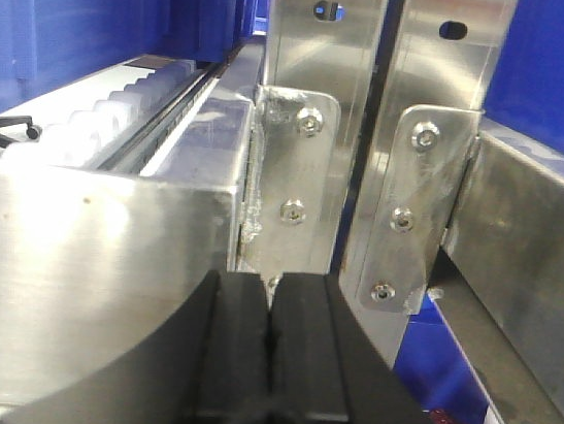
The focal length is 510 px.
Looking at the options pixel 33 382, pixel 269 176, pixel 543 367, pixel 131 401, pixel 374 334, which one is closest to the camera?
pixel 131 401

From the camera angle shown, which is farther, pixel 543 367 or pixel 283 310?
pixel 543 367

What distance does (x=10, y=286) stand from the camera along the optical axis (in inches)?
4.81

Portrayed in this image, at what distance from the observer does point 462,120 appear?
0.253 meters

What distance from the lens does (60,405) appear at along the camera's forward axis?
59 millimetres

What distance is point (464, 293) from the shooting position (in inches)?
11.71

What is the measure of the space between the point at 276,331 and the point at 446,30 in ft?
0.630

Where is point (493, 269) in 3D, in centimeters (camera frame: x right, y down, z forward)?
(10.0, 2.7, 24.9)

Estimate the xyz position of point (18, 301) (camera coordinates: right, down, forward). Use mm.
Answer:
(-65, 22, 125)

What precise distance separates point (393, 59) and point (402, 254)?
0.112 meters

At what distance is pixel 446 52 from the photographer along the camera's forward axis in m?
0.233

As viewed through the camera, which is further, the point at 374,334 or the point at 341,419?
the point at 374,334

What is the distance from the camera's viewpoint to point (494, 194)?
0.248 metres

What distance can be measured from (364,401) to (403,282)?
24.0cm

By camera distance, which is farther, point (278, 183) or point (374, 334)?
point (374, 334)

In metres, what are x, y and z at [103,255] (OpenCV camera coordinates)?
(-0.041, 0.010, 0.115)

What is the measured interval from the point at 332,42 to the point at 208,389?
7.31 inches

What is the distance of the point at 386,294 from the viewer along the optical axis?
0.306 metres

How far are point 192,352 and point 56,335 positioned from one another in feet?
0.232

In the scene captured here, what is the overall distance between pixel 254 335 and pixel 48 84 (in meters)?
0.256

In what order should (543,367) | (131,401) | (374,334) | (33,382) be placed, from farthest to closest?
(374,334)
(543,367)
(33,382)
(131,401)

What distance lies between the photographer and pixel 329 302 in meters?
0.099

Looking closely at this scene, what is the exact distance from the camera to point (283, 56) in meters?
0.227
